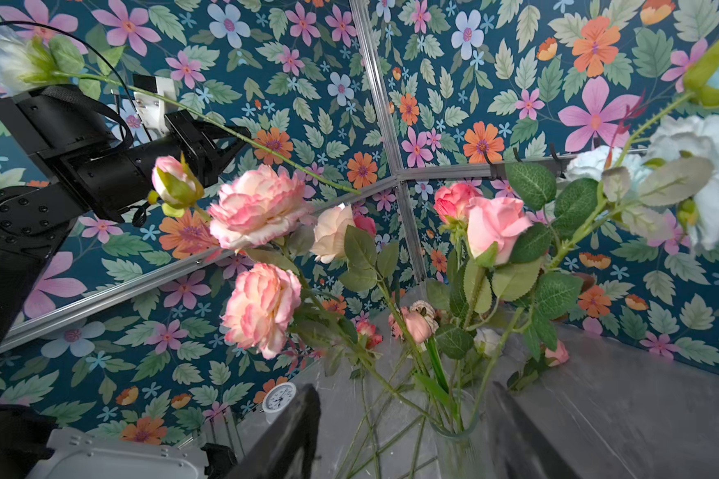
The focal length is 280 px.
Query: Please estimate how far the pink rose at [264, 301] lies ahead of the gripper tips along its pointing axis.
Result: around 9.9 centimetres
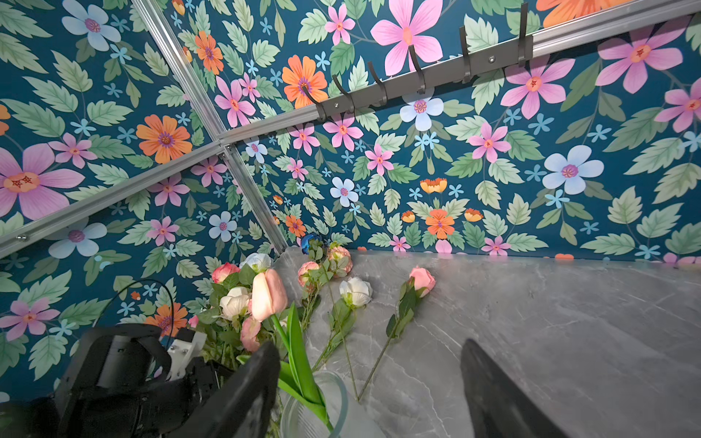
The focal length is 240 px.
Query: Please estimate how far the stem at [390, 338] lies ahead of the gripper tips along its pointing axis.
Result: around 26.2 centimetres
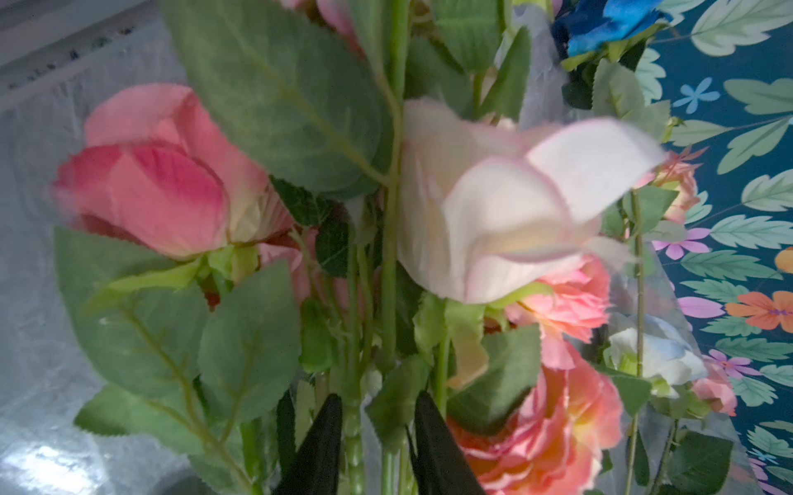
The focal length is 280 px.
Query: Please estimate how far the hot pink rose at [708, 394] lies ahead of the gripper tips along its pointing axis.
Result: around 13.3 centimetres
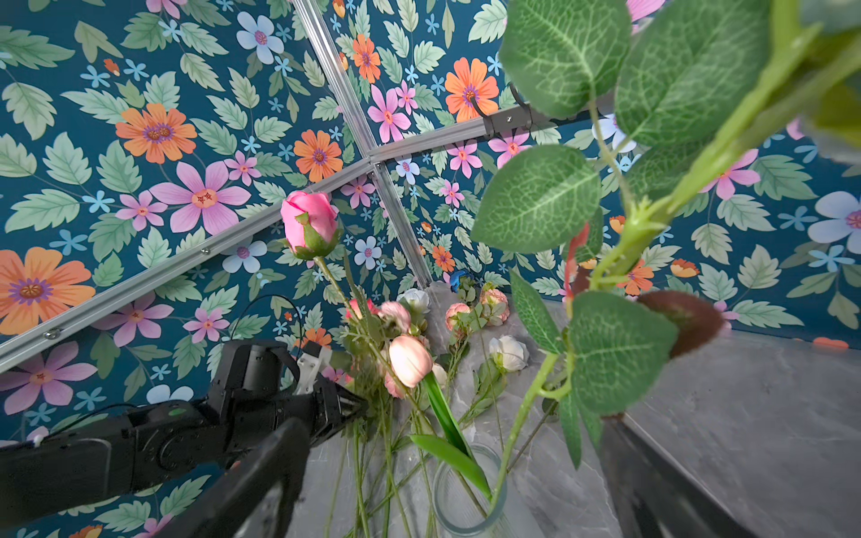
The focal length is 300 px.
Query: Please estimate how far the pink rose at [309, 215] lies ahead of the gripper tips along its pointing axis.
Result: around 19.3 centimetres
